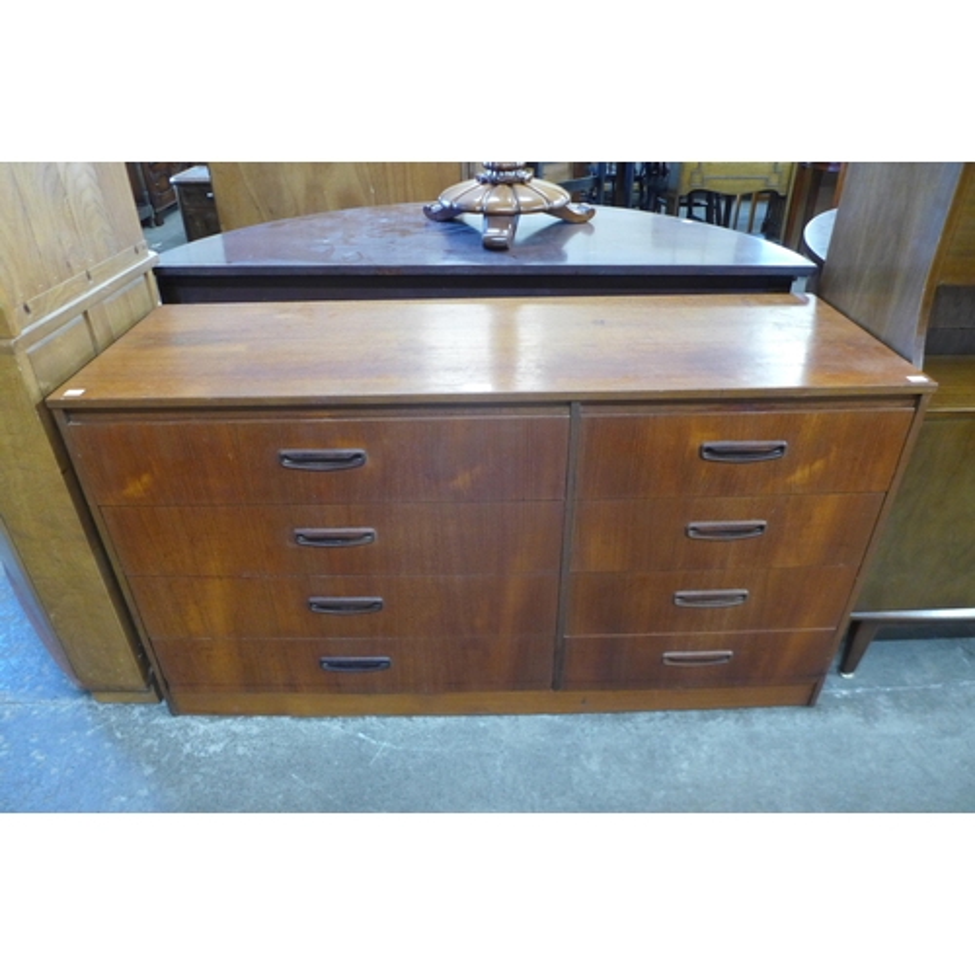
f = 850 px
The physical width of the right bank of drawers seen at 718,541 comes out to 55 cm.
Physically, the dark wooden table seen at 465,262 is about 148 cm in length.
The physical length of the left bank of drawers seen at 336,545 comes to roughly 79 cm.
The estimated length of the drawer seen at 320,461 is 79 cm.
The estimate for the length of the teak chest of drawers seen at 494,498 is 139 cm.
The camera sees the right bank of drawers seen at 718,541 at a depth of 148 cm.
